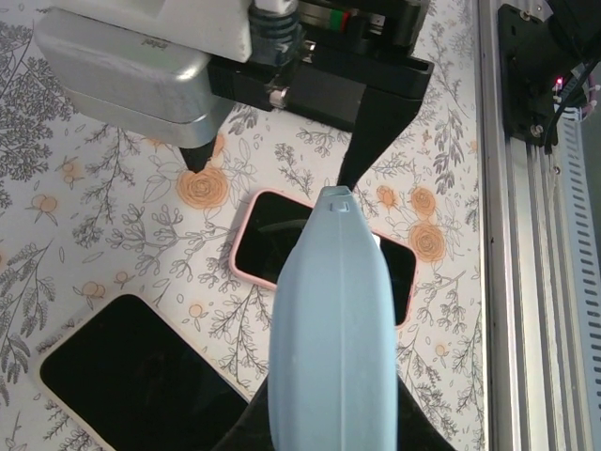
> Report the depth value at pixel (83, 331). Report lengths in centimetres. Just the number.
26
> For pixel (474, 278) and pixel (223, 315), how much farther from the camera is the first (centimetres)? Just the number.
8
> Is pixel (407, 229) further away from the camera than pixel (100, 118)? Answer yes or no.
Yes
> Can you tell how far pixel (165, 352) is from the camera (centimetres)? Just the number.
27
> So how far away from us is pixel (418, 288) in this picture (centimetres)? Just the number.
35
